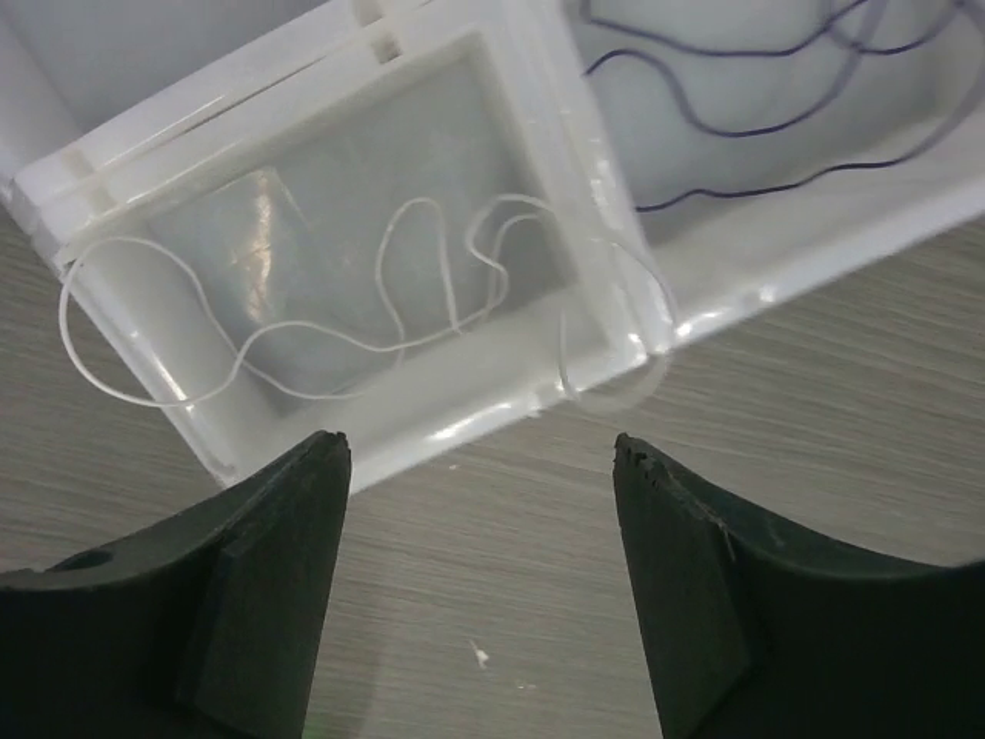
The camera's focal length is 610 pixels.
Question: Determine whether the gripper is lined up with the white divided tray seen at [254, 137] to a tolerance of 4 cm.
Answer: No.

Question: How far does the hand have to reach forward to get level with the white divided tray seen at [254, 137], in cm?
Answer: The axial distance from the jaws to the white divided tray seen at [254, 137] is 7.1 cm.

